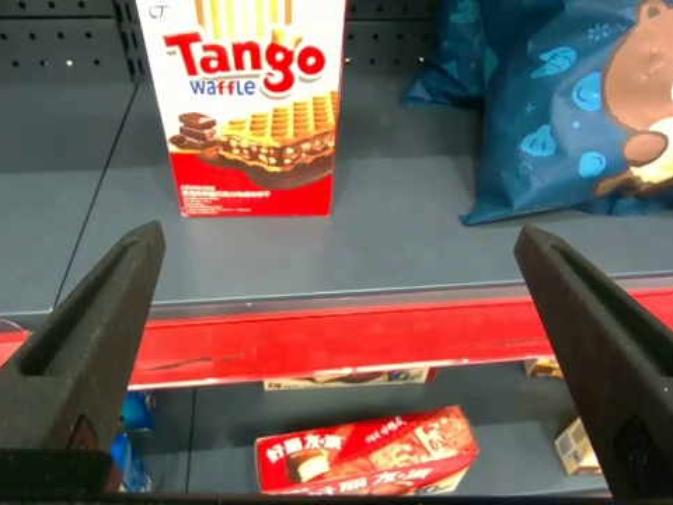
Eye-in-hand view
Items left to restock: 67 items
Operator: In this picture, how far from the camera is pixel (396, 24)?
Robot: Approximately 44.4 centimeters.
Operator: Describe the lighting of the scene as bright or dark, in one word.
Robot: Bright
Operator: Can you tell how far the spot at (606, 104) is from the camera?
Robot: Roughly 27.1 centimeters from the viewpoint.
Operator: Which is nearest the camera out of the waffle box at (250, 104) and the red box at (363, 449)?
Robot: The waffle box is in front.
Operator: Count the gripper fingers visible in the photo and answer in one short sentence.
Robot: There are two gripper fingers visible.
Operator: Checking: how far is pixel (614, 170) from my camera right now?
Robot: 27.8 centimeters from the camera.
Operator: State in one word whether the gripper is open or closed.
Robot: Open
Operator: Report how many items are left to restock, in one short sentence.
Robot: There are 67 items left to restock.
